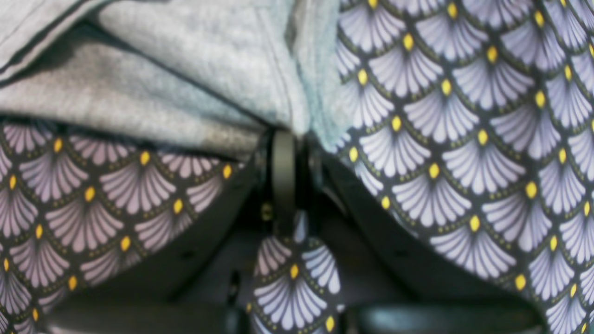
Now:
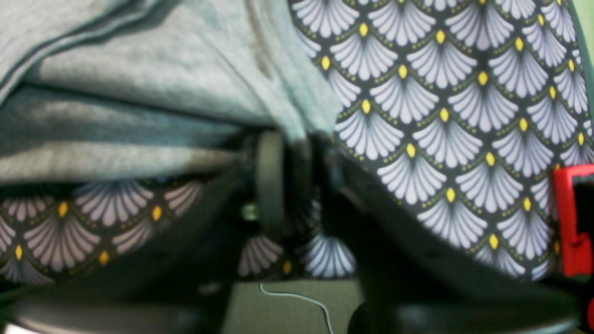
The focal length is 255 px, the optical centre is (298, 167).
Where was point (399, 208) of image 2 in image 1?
on the gripper
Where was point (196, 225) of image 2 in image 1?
on the gripper
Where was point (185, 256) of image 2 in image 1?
on the gripper
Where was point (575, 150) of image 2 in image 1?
out of view
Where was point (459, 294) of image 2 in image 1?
on the gripper
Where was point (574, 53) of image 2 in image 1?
out of view
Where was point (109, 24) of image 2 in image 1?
out of view
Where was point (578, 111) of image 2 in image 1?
out of view
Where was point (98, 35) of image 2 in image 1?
out of view
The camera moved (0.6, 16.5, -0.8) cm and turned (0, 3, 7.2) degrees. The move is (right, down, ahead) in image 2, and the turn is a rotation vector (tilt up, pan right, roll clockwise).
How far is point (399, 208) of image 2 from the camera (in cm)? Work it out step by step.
Same point in image 1: it moves with the camera, so can't triangulate
Estimated depth ≈ 7.3 cm
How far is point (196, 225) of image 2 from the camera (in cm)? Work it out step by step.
Same point in image 1: it moves with the camera, so can't triangulate
Estimated depth ≈ 6.8 cm
